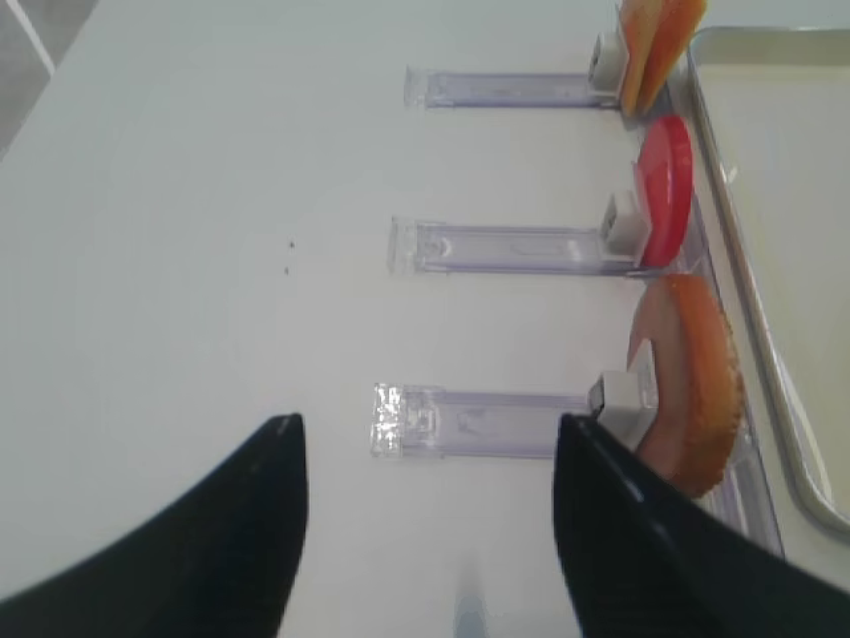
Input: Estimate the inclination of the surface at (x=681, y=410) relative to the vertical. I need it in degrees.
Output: about 2°
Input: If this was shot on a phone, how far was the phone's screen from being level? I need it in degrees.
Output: about 32°
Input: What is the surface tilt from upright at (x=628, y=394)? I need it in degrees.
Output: about 68°
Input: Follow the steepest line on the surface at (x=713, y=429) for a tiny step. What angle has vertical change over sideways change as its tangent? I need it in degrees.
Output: about 56°
